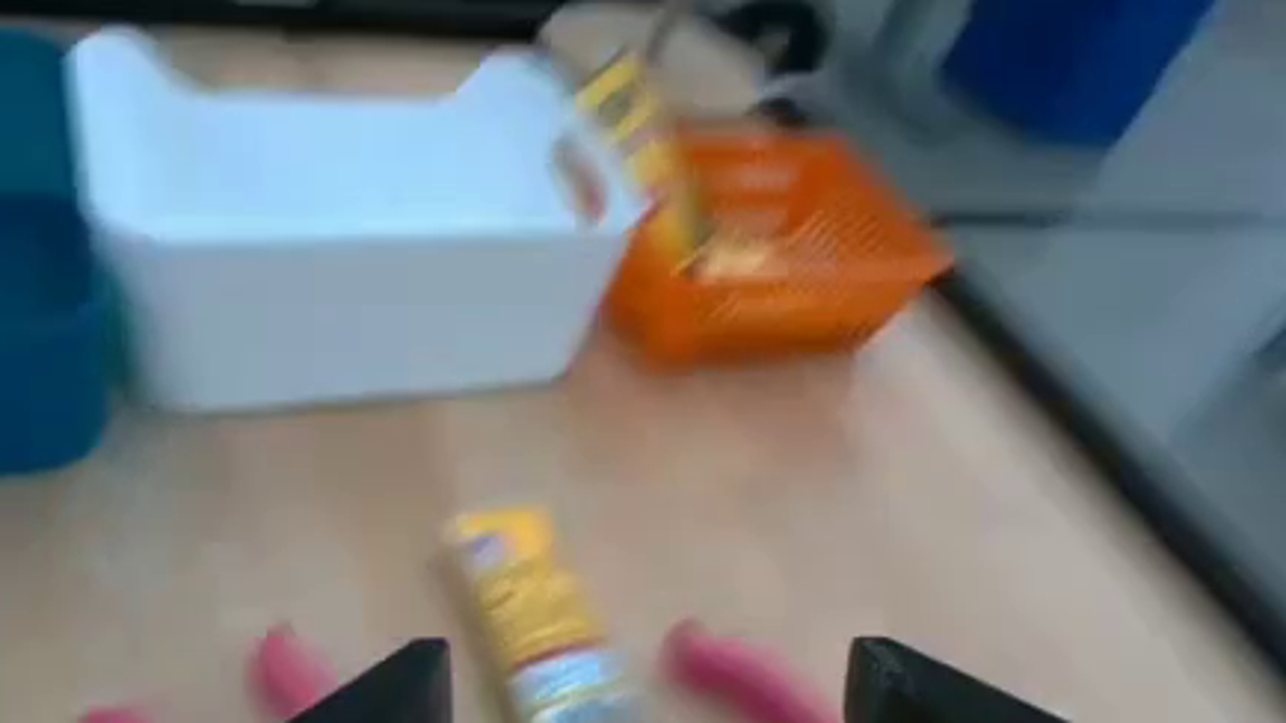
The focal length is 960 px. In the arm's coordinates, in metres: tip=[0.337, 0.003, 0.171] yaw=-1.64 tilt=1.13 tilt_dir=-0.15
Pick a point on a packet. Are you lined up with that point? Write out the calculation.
Packet: pixel (534, 638)
Where the gripper would land if lowered straight down: below the image
Error right in the image ≈ 0.009 m
Error up in the image ≈ 0.119 m
Image right, in the arm's axes = (cos(yaw), sin(yaw)) = (cos(-1.64), sin(-1.64)) = (-0.069, -0.998)
Image up, in the arm's axes = (-sin(yaw), cos(yaw)) = (0.998, -0.069)
Move = error right · image right + error up · image up = 0.009 · (-0.069, -0.998) + 0.119 · (0.998, -0.069) = (0.118, -0.017) m
Goal = tip + move = (0.337, 0.003) + (0.118, -0.017) = (0.455, -0.014) m
Length of the move = √(0.118² + (-0.017)²) = 0.119 m
Lined up (within 0.02 m)? 0.119 ≥ 0.02, so no
